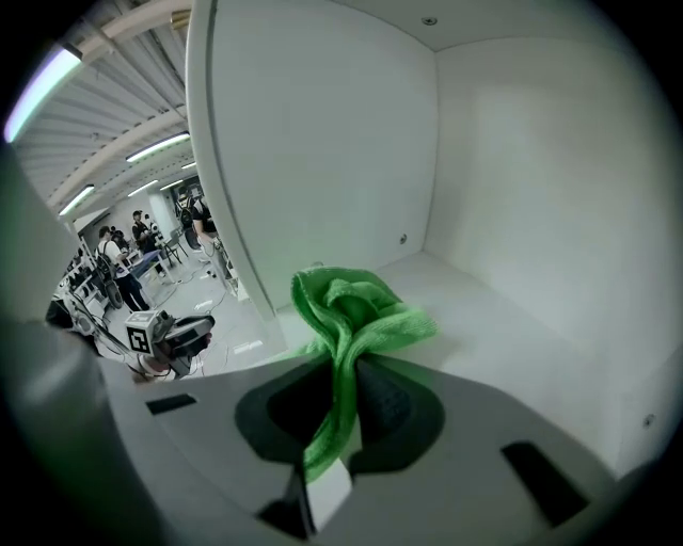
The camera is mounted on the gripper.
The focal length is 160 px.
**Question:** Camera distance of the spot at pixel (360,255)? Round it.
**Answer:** Depth: 19 centimeters.

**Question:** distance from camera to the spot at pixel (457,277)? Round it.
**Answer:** Maybe 19 centimeters.

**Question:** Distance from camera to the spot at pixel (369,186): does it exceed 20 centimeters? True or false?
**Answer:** false

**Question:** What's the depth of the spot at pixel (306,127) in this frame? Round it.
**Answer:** Roughly 9 centimeters.

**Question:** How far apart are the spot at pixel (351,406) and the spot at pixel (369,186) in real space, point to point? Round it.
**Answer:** Close to 19 centimeters.

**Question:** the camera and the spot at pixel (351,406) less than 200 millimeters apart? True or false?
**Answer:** true

